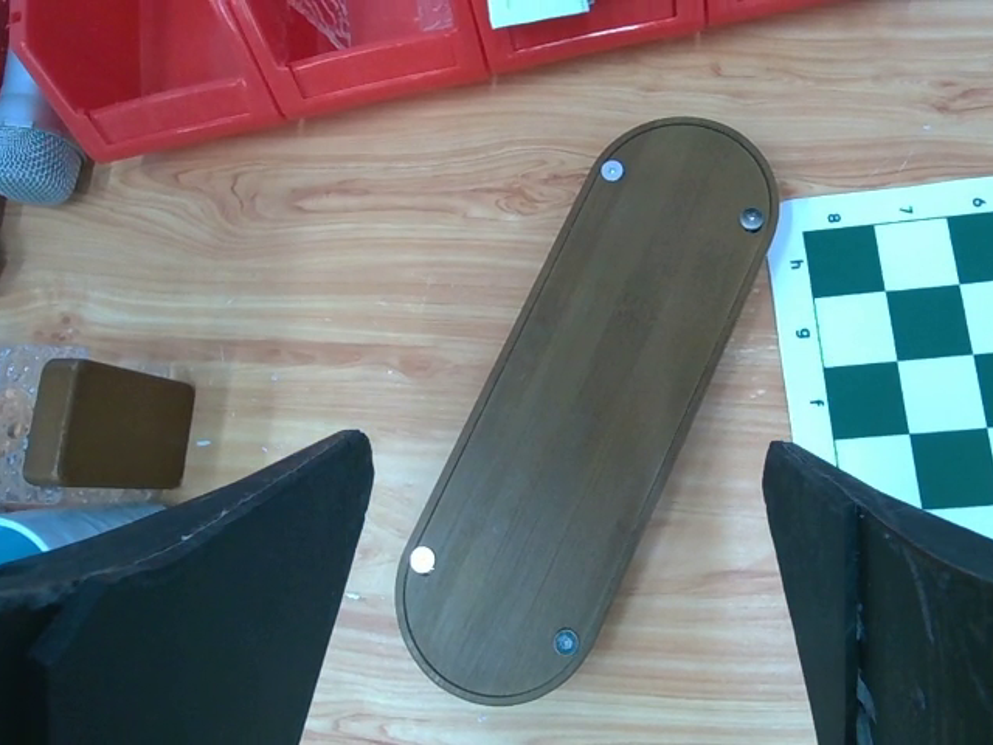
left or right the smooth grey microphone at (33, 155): left
